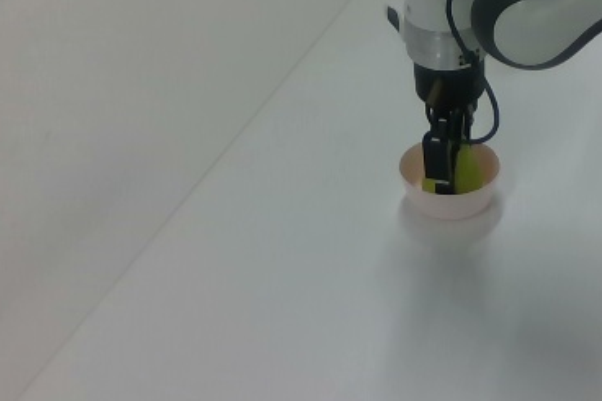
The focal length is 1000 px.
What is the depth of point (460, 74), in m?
0.998
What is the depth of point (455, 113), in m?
1.048
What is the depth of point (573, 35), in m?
0.840
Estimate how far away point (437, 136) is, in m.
1.025
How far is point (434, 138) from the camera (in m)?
1.023
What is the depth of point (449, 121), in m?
1.034
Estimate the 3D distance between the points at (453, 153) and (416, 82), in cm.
8.9
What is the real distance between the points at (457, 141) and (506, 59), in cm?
20.4
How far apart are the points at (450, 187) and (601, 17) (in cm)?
31.6
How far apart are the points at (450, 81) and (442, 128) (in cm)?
5.7
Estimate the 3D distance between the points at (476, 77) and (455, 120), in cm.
5.9
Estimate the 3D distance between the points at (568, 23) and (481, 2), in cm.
7.6
